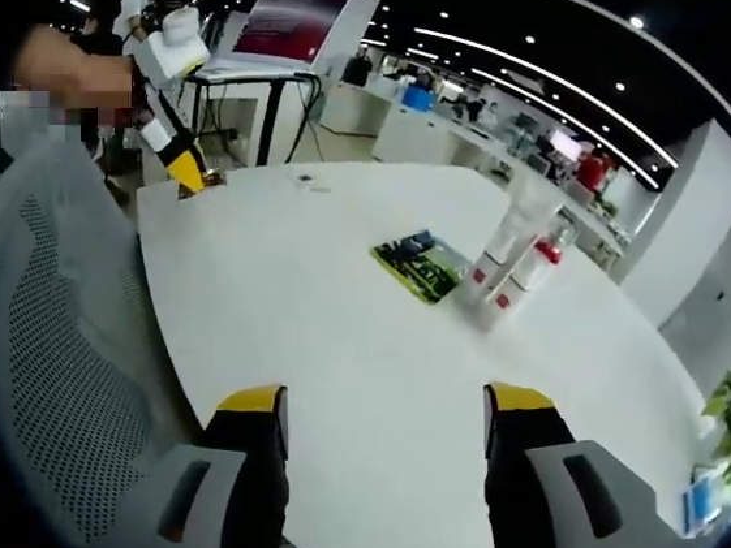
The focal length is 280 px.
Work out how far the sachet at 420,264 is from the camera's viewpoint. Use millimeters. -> 397 mm, roughly.
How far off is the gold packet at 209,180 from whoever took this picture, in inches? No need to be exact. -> I'd estimate 10 in.
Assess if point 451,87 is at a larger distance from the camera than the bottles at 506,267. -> yes
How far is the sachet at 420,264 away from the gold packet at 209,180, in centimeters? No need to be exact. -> Best guess: 30 cm.
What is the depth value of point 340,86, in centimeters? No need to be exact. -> 305 cm, roughly.
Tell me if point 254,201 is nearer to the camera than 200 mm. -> no
